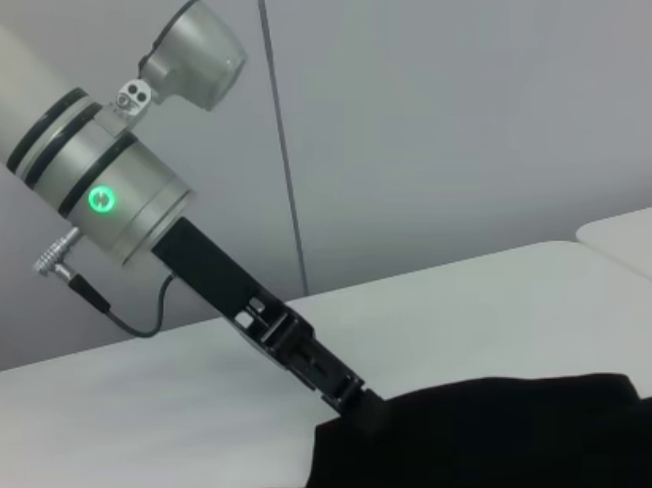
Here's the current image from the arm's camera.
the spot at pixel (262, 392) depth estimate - 63.0 centimetres
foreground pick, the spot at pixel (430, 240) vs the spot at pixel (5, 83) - the spot at pixel (5, 83)
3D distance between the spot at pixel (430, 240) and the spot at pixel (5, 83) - 46.4 centimetres
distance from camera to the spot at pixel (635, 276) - 71.8 centimetres
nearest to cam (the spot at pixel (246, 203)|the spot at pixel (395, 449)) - the spot at pixel (395, 449)
